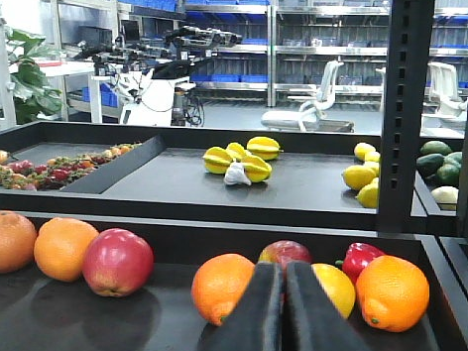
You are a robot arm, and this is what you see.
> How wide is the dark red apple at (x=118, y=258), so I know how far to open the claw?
About 9.1cm across.
